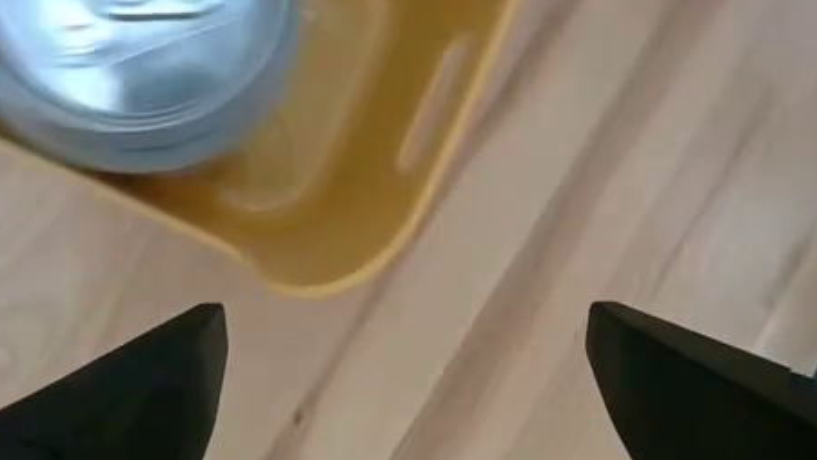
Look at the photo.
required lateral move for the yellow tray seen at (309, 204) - left
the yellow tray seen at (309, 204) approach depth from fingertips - 0.124 meters
